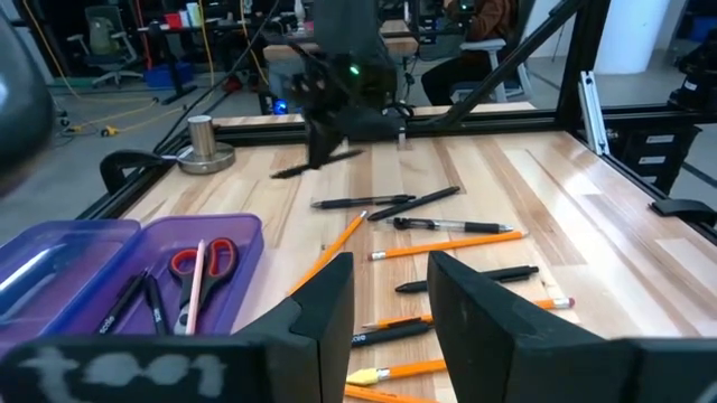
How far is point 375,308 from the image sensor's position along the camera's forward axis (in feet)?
1.12

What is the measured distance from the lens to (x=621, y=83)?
325.0 cm

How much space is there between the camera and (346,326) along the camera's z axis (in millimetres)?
85

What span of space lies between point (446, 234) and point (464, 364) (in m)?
0.36

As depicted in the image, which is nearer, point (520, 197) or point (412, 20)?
point (520, 197)

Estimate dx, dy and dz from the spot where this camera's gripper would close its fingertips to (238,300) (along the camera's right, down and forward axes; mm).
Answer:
(-124, 70, 226)

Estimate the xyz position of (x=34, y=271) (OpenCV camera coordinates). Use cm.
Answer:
(-36.3, 7.4, 39.8)

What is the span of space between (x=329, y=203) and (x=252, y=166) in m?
0.21

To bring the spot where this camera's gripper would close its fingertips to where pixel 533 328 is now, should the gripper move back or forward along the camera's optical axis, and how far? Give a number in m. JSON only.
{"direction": "back", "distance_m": 0.047}

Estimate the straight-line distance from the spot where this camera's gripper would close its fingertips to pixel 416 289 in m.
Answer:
0.26

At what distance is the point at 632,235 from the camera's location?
0.41m

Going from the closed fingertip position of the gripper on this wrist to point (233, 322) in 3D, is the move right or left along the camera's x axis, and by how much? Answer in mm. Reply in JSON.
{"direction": "left", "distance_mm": 125}

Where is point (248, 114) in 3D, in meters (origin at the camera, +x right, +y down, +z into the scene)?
(-0.994, -0.797, 3.192)

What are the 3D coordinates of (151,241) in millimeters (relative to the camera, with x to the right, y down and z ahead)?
(-240, 42, 414)

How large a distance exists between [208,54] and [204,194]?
12.771 ft

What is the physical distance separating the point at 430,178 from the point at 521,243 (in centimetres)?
18.3

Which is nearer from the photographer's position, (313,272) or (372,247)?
(313,272)

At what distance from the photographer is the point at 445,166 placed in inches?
22.98

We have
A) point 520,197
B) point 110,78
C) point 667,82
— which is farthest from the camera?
point 110,78

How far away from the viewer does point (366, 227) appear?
453 millimetres

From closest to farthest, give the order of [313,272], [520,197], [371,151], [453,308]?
[453,308] < [313,272] < [520,197] < [371,151]

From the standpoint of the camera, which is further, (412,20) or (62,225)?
(412,20)

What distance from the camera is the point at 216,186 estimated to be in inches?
22.53

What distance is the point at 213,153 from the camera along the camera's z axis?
0.63m

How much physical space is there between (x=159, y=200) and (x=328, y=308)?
55.9 cm

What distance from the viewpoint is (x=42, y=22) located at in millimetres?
4226

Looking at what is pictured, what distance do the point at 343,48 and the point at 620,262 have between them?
35.6 centimetres
